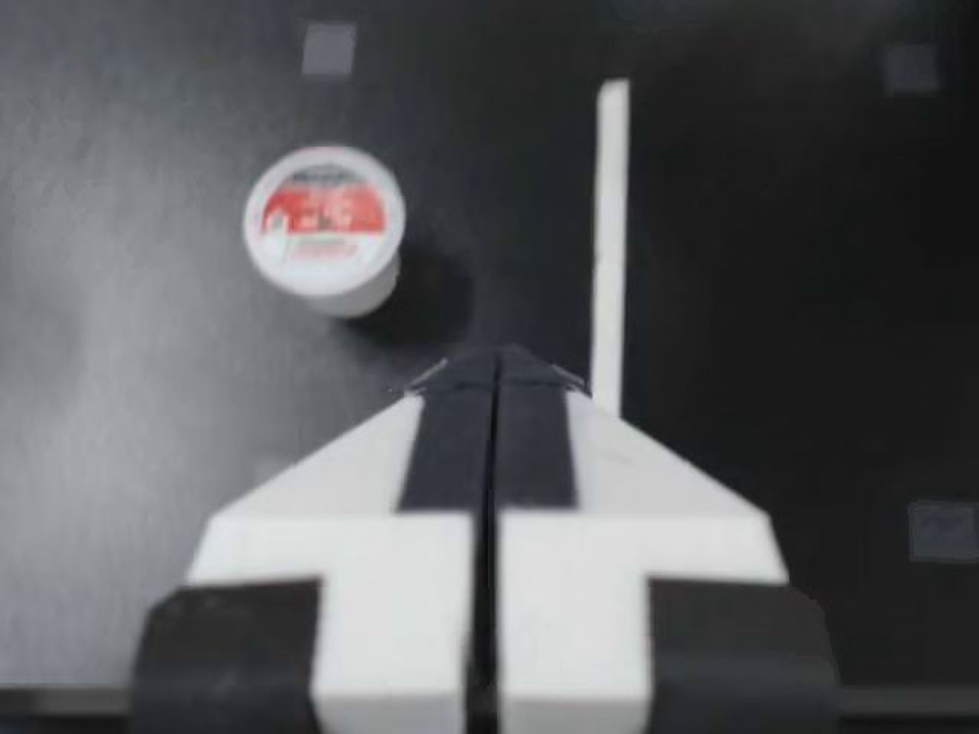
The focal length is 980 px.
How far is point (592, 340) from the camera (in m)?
0.334
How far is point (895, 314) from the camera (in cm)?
33.2
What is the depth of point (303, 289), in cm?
29.9
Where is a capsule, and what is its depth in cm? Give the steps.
Position in the image: (325, 227)
Endpoints: (311, 306), (335, 148)
Size in the image = √((335 − 311)² + (306 − 148)²) = 160 px
Real size ≈ 5.1 cm
Depth = focal length × real size / size in the image = 980 × 5.1 / 160 = 31.2 cm
